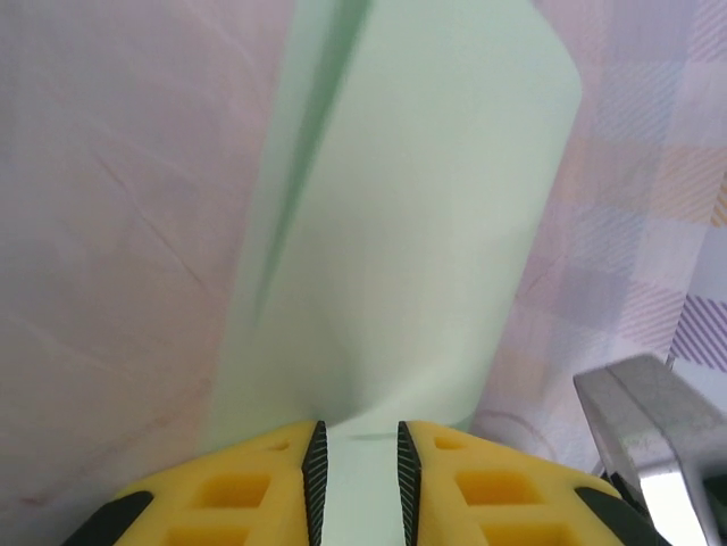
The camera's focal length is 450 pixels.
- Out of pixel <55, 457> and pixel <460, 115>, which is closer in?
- pixel <55, 457>
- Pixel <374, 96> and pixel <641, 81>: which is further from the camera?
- pixel <641, 81>
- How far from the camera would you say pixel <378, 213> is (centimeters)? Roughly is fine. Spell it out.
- nine centimetres
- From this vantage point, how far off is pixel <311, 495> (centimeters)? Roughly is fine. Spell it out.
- eight centimetres
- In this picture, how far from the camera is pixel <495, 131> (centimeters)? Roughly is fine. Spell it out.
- ten centimetres
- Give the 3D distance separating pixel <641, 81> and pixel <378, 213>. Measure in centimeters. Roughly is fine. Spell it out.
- seventeen centimetres
